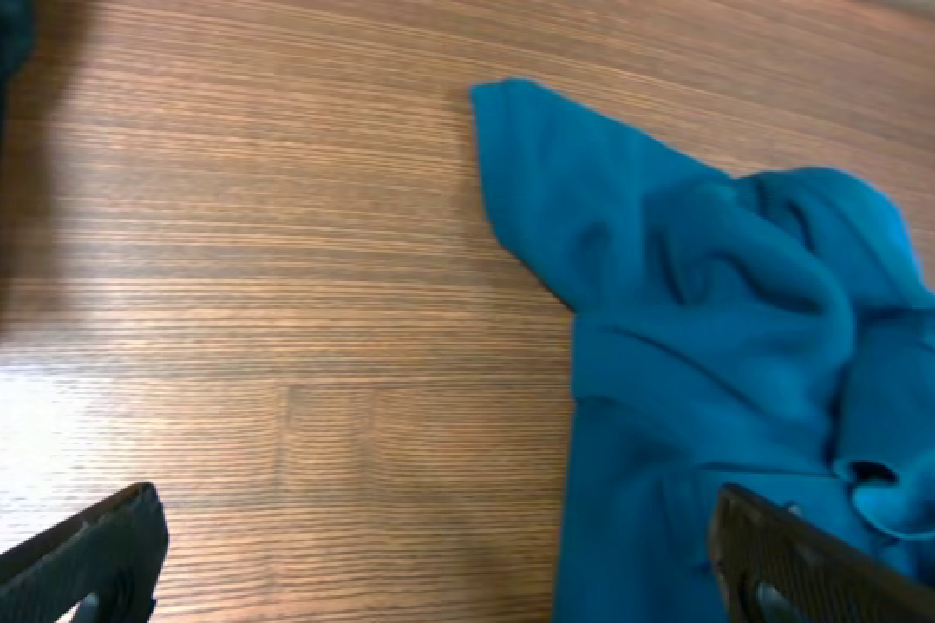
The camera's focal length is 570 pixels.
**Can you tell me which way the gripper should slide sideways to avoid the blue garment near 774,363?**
left

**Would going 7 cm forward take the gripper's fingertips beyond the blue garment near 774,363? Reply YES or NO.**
NO

